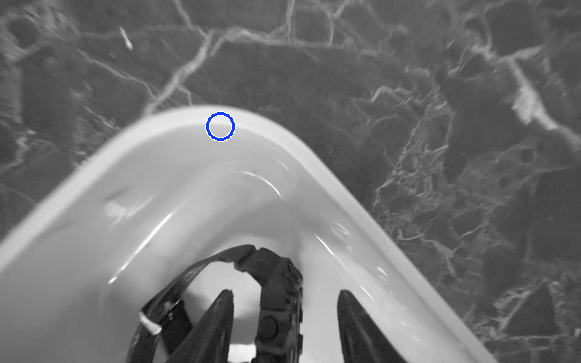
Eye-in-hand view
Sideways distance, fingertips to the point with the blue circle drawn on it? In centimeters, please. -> 2.2cm to the left
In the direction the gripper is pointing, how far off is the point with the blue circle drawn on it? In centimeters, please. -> approximately 0.8cm
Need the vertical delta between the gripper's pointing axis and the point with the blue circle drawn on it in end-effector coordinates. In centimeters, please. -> 7.3cm up
